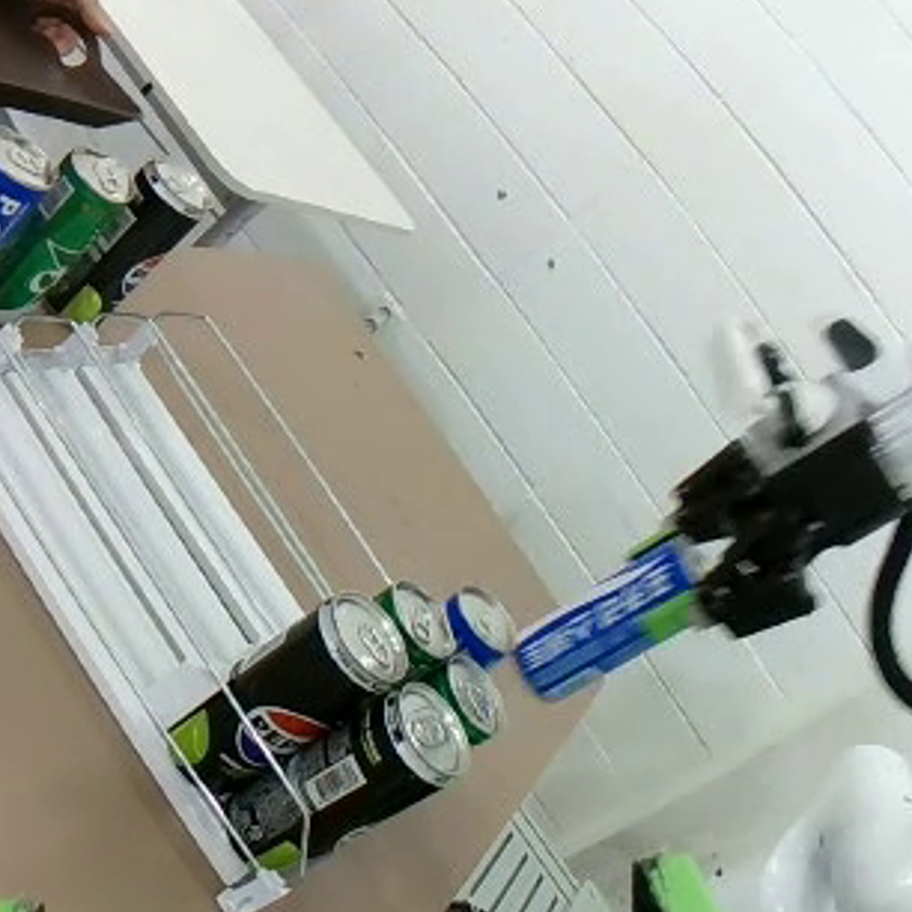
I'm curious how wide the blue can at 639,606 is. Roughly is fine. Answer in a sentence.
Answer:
I'd say 2 inches.
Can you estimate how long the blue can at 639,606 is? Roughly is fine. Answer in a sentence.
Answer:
I'd say 5 inches.
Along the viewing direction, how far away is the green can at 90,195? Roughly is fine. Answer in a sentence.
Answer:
It's about 25 inches away.
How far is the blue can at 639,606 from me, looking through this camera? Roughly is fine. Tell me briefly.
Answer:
Close to 25 inches.
